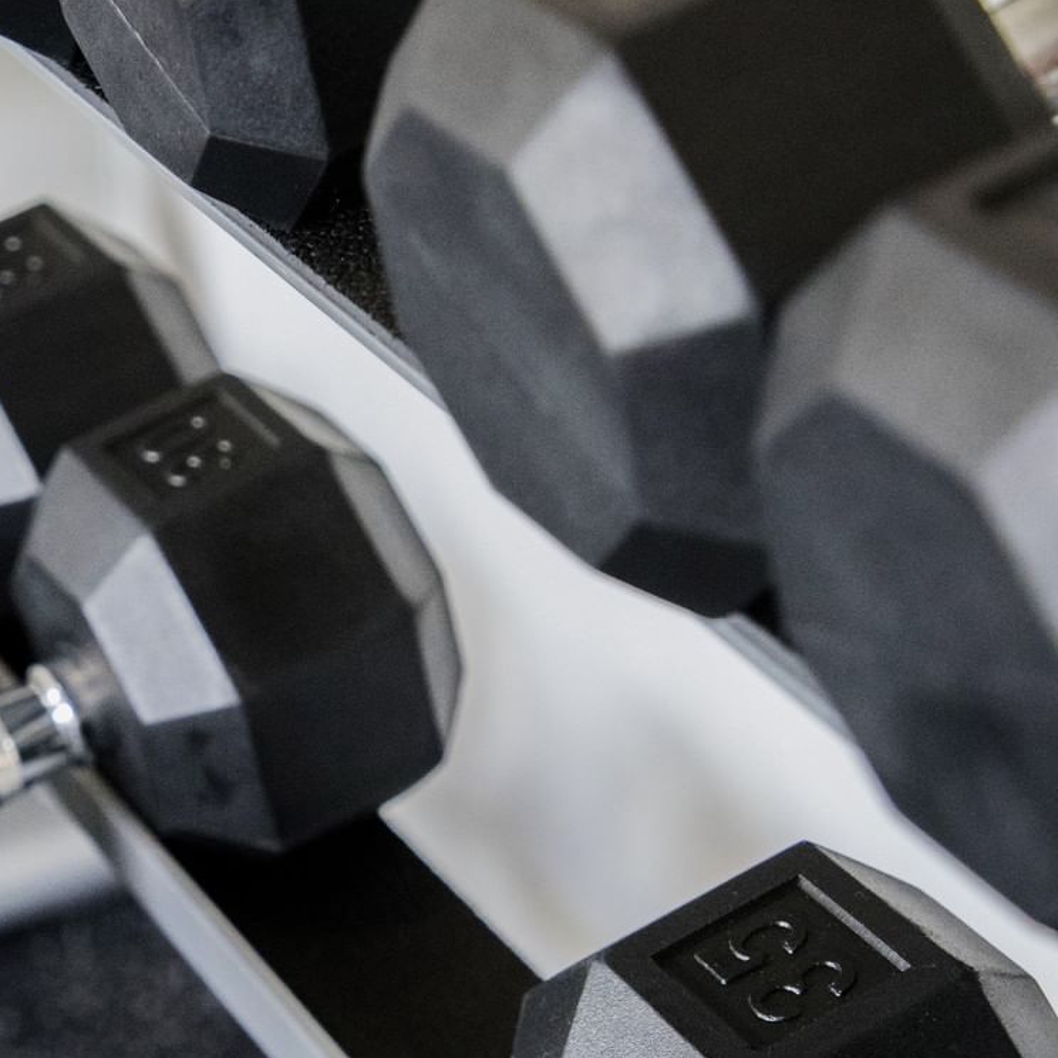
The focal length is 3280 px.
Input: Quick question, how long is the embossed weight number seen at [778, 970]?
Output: 4.1 centimetres
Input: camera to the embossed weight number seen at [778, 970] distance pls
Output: 84.2 centimetres
